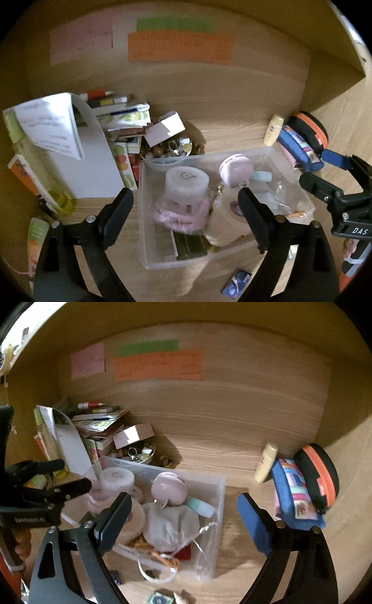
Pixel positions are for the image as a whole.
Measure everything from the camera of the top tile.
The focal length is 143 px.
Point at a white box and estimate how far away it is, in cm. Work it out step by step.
Position in the image: (165, 129)
Opposite edges: (144, 138), (180, 119)
Size in pixels = √((180 - 144)² + (138 - 119)²) = 41 px
Physical size ≈ 7.1 cm
Depth = focal length × physical size / size in pixels = 143 × 7.1 / 41 = 24.8 cm
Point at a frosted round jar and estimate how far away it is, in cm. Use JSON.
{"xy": [187, 181], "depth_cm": 19.6}
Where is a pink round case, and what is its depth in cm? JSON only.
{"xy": [236, 170], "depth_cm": 22.8}
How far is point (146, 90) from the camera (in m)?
0.259
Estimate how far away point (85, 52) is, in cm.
17.0
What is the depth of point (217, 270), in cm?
15.3
